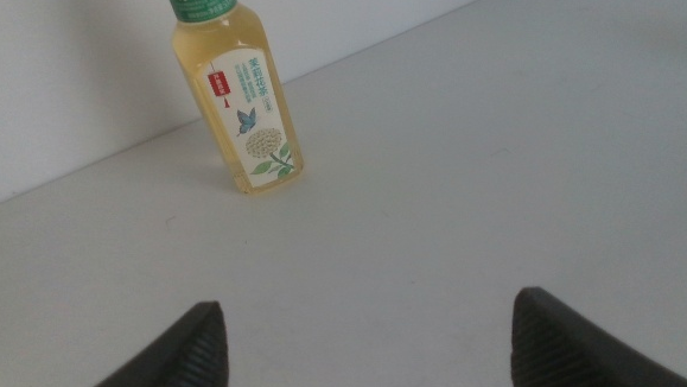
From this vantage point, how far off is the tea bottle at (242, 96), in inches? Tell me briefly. Measured from the camera, the tea bottle at (242, 96) is 15.1in away.
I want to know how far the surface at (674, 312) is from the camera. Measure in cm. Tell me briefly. In camera coordinates, the surface at (674, 312) has a depth of 31.2cm.
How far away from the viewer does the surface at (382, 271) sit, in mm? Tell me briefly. The surface at (382, 271) has a depth from the camera of 371mm.
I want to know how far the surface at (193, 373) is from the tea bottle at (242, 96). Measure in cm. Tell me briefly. The 3D distance between the surface at (193, 373) and the tea bottle at (242, 96) comes to 30.6cm.
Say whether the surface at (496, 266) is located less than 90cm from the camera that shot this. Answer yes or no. Yes
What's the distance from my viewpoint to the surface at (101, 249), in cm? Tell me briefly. The camera sees the surface at (101, 249) at a depth of 43.6cm.
